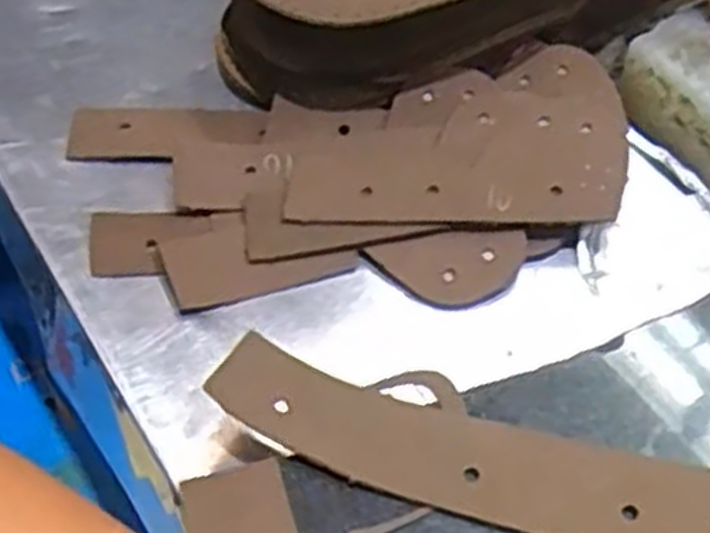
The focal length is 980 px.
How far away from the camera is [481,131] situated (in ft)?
1.370

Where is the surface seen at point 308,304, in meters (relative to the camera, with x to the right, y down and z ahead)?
(-0.019, 0.015, 0.403)

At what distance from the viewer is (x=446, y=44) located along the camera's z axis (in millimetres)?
434

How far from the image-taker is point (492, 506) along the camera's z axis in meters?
0.313

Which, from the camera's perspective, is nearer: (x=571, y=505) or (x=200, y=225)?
(x=571, y=505)

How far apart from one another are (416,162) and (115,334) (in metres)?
0.142

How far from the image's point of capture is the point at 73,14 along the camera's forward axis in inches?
19.61

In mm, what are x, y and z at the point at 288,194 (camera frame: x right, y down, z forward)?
(-28, -31, 417)

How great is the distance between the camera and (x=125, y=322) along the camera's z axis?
1.272 feet

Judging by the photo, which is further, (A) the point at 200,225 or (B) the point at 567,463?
(A) the point at 200,225

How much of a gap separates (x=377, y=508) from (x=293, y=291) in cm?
11.5

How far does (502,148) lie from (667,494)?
0.531ft

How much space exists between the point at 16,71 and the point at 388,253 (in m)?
0.213

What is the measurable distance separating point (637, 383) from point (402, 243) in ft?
0.382

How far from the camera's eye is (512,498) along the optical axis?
12.32 inches

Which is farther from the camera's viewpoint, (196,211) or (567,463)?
(196,211)

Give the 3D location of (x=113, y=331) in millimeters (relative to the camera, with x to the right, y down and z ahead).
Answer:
(-95, 25, 385)

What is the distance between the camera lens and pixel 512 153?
0.410 meters

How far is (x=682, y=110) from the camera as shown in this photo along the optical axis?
423mm

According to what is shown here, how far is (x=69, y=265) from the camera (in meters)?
0.402

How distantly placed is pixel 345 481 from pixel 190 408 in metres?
0.077
